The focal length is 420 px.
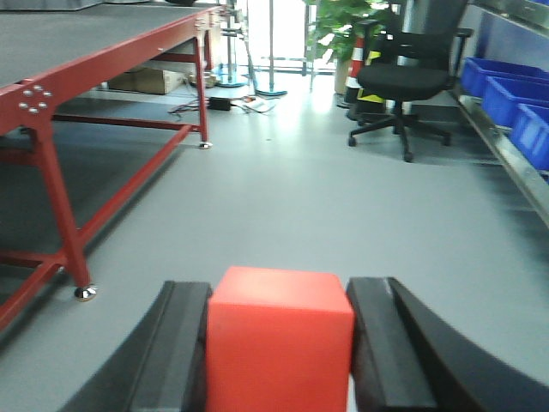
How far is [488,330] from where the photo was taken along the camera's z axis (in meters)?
1.365

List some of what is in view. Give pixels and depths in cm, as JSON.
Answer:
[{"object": "magnetic block", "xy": [280, 340], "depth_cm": 9.2}]

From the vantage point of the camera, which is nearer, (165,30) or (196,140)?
(165,30)

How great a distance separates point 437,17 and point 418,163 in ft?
2.876

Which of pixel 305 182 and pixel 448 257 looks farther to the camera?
pixel 305 182

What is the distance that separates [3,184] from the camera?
2.208m

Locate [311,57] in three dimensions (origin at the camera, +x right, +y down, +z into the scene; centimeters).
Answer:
(30.9, -108.2, 344.4)

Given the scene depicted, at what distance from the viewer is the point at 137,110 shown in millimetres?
3213

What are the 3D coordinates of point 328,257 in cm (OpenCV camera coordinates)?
(22.0, 27.0, 168.6)

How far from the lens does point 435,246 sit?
174.4cm

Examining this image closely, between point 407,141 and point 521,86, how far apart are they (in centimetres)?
61.6

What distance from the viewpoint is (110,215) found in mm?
1792

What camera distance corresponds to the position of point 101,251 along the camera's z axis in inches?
68.48

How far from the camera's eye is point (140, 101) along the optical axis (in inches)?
134.00

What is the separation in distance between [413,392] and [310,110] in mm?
3205

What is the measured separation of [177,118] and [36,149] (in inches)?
74.03

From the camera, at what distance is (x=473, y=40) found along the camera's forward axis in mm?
2662

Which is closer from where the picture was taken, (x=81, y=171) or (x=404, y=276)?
(x=404, y=276)
